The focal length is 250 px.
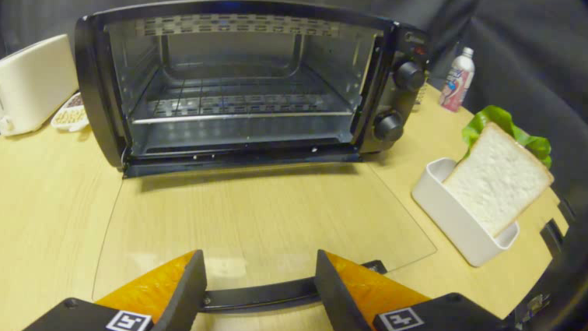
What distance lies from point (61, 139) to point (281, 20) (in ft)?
1.245

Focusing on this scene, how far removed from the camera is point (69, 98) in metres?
0.368

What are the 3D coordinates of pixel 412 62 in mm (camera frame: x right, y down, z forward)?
(129, -122, 230)

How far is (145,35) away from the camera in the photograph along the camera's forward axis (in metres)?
0.160

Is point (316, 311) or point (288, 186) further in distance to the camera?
point (288, 186)

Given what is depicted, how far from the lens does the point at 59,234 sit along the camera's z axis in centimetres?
16.2

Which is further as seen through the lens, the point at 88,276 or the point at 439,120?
the point at 439,120

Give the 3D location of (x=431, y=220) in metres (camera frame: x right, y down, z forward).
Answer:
(0.158, 0.071, 0.255)

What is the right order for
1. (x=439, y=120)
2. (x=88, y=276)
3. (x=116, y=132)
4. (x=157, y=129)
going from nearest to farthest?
(x=88, y=276), (x=116, y=132), (x=157, y=129), (x=439, y=120)

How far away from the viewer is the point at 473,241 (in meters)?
0.202

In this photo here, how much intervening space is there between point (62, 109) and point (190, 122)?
1.040 ft

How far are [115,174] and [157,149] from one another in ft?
0.247

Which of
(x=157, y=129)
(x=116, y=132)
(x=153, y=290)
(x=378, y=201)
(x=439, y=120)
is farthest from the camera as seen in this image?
(x=439, y=120)

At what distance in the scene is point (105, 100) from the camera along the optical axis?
170 mm

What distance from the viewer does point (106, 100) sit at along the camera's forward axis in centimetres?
17.1

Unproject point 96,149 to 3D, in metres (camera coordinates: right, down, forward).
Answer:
(-0.268, -0.024, 0.273)

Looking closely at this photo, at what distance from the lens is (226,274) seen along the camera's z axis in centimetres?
17.8

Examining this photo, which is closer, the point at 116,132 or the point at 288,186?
the point at 116,132

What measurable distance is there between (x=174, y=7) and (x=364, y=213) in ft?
0.913

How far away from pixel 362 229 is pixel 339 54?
0.236 metres

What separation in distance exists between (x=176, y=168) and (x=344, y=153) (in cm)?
18.6

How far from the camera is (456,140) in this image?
441 millimetres

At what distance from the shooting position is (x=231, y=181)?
27.2 cm
